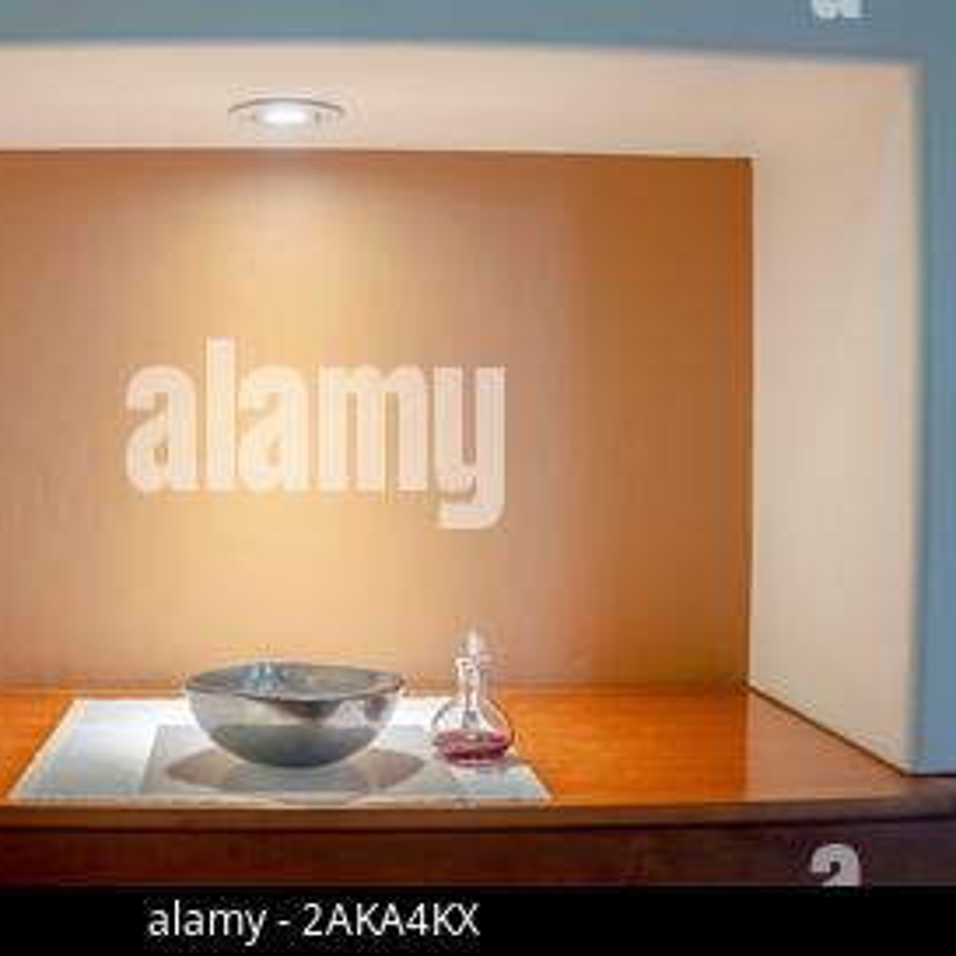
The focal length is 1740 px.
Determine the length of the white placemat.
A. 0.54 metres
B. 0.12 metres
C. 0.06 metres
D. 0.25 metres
A. 0.54 metres
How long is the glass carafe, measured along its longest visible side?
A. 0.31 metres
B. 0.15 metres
B. 0.15 metres
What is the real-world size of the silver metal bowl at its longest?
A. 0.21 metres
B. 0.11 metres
A. 0.21 metres
